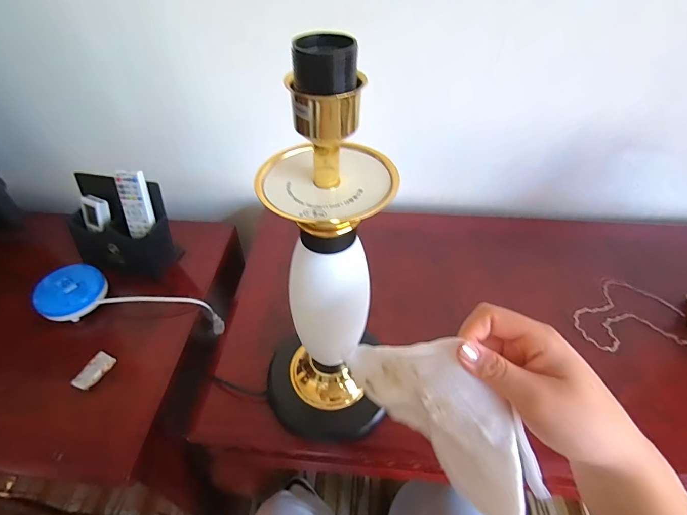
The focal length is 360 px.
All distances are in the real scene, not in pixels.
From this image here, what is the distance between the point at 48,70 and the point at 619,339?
112.8 centimetres

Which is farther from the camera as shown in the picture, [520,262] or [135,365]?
[520,262]

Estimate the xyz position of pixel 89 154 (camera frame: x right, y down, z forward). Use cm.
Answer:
(-56.4, -22.8, 76.3)

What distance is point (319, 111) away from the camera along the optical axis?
22.3 centimetres

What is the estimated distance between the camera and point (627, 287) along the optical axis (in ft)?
2.113

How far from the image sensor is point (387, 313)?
0.584 meters

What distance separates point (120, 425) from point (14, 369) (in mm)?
273

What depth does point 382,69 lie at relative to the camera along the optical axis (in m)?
0.722

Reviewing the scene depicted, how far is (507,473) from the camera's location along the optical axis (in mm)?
239

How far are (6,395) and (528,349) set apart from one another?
28.90 inches

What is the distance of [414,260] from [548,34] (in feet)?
1.487

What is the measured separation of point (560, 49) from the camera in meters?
0.643

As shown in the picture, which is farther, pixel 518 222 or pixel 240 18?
pixel 518 222

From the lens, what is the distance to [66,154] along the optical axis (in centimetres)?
74.8

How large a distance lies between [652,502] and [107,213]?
761 millimetres

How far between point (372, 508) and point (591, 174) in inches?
39.93

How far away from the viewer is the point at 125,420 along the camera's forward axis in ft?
1.547

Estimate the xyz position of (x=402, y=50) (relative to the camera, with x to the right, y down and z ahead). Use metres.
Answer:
(0.113, -0.405, 0.704)

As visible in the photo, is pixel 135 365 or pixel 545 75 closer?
pixel 135 365

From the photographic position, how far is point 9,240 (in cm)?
64.3

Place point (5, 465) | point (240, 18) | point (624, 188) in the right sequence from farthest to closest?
point (624, 188) > point (240, 18) > point (5, 465)

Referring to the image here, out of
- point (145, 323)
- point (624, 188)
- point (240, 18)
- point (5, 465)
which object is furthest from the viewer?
point (624, 188)

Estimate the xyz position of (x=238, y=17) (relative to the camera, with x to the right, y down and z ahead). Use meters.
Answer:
(-0.203, -0.459, 0.671)
